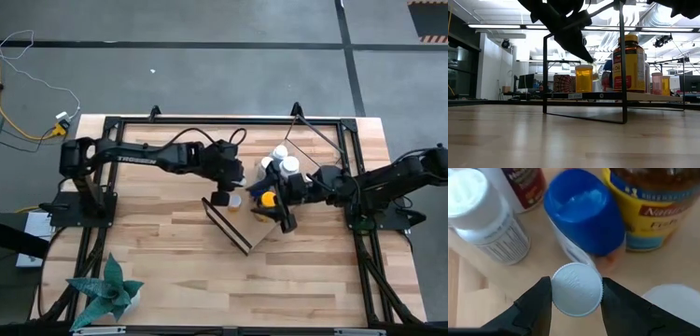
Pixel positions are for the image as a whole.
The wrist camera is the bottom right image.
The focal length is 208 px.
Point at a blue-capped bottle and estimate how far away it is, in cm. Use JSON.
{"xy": [583, 210], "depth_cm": 13.4}
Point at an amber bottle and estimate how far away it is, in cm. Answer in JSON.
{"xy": [667, 189], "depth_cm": 12.5}
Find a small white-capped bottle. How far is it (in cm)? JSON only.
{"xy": [576, 288], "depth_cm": 9.8}
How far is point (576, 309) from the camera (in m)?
0.097
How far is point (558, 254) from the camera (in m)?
0.223
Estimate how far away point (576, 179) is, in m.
0.144
